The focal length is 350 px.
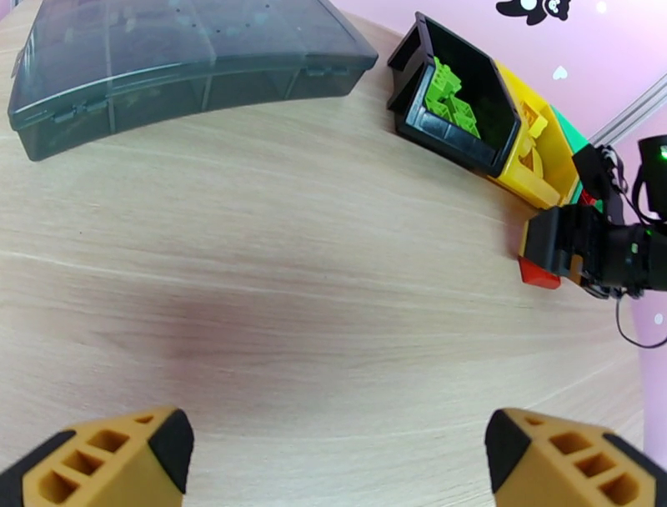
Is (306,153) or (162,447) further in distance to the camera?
(306,153)

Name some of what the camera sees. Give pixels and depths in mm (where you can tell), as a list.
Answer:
- closed dark-grey organizer box (184,66): 180 mm
- green legos (446,92)
- black bin (450,138): 289 mm

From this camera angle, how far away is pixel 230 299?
0.197 metres

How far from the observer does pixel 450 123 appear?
0.285 meters

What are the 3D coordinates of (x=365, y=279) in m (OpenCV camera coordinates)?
(0.020, 0.013, 0.240)

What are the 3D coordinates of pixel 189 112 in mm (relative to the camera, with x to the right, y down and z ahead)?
(-110, -111, 229)

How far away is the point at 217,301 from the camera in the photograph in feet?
0.633

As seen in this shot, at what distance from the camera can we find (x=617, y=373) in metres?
0.357

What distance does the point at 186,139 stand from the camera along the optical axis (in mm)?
225

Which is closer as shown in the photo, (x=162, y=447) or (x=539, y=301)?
(x=162, y=447)

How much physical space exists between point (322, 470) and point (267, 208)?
170 mm

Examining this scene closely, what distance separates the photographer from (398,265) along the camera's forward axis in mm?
256

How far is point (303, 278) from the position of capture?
0.221 metres

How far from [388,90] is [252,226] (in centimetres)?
23.7

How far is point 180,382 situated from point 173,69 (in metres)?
0.187

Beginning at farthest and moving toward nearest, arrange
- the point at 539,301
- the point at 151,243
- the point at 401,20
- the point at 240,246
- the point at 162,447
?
the point at 401,20 > the point at 539,301 > the point at 240,246 > the point at 151,243 > the point at 162,447

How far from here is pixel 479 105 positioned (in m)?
0.359

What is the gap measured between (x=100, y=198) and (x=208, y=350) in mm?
121
